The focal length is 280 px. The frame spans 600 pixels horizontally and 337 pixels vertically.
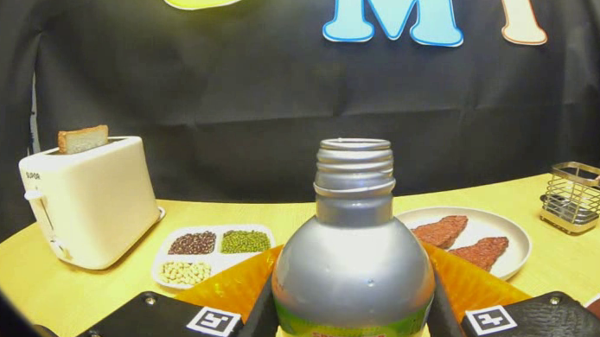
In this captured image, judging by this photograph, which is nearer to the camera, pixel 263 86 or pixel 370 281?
pixel 370 281

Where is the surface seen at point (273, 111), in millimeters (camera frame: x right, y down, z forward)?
(-54, -126, 540)

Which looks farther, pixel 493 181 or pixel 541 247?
pixel 493 181

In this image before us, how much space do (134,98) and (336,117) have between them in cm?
44.5

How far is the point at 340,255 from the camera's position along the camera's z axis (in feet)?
0.306

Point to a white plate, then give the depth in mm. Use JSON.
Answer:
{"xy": [515, 246], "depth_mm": 262}

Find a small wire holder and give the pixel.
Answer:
(573, 196)

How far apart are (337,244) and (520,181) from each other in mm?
623

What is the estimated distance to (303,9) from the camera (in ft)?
1.588

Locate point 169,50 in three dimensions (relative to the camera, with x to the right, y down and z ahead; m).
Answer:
(-0.286, -0.265, 0.502)

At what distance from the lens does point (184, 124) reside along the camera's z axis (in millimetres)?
546

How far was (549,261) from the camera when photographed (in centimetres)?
22.2

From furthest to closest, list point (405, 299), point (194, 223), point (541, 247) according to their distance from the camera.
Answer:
point (194, 223), point (541, 247), point (405, 299)

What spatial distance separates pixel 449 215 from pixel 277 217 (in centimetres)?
27.5

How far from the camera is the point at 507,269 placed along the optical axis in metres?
0.234

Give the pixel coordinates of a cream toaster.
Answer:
[86, 203]

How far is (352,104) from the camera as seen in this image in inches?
21.13

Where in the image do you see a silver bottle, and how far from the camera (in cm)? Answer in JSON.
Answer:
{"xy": [352, 281], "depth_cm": 8.7}

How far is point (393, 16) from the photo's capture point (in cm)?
48.5

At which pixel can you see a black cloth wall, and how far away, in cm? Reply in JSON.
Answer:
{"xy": [277, 99], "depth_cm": 53.4}

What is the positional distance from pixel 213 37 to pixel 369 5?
33.2cm

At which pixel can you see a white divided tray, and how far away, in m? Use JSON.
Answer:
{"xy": [212, 253], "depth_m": 0.331}

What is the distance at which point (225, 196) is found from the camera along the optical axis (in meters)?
0.591
